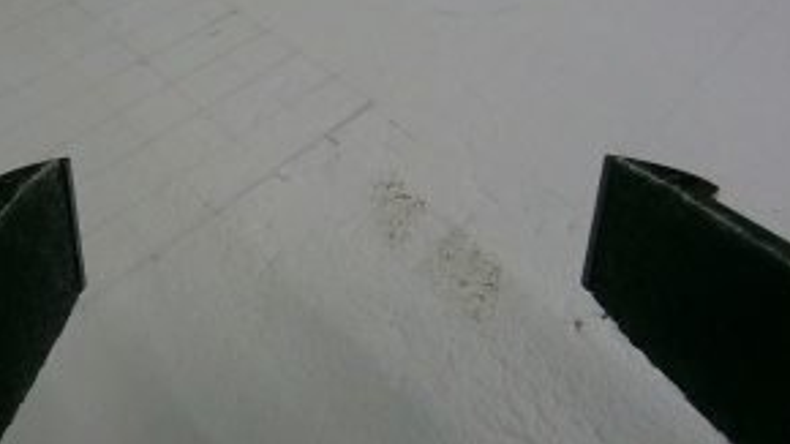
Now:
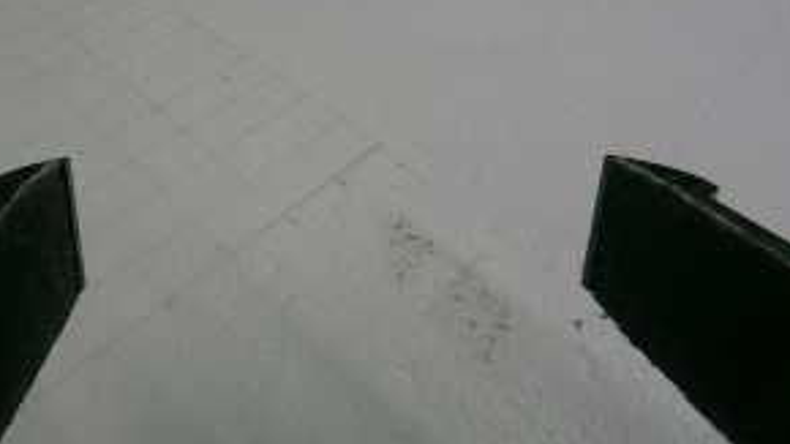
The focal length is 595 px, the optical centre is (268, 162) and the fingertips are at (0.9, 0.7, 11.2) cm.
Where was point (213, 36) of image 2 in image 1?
out of view
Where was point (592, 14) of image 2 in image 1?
out of view
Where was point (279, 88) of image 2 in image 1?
[270, 44]
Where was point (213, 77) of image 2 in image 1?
[202, 31]
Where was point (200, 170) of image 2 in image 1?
[188, 124]
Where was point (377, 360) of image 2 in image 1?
[366, 317]
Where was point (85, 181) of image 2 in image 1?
[69, 133]
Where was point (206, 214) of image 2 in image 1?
[194, 169]
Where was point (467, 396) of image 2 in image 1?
[455, 352]
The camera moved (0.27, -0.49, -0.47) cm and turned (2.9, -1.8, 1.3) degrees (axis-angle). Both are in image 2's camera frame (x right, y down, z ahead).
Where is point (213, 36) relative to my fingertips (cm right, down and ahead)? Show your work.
Same point in image 1: out of view, so can't triangulate
Depth: about 27.4 cm
Right of the camera = (x - centre x) * depth / focal length = (213 - 268) * 27.4 / 595 = -2.5 cm
Down from the camera = (y - centre y) * depth / focal length = (36 - 162) * 27.4 / 595 = -5.8 cm
Offset = (right, down, depth) - fingertips = (-2.5, -5.8, 27.4) - (0.9, 0.7, 11.2) = (-3.4, -6.5, 16.2) cm
Between the fingers? no
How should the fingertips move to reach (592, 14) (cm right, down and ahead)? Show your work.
Same point in image 1: out of view, so can't triangulate
Depth: about 26.4 cm
Right of the camera = (x - centre x) * depth / focal length = (592 - 268) * 26.4 / 595 = 14.4 cm
Down from the camera = (y - centre y) * depth / focal length = (14 - 162) * 26.4 / 595 = -6.6 cm
Offset = (right, down, depth) - fingertips = (14.4, -6.6, 26.4) - (0.9, 0.7, 11.2) = (13.5, -7.3, 15.2) cm
Between the fingers? no
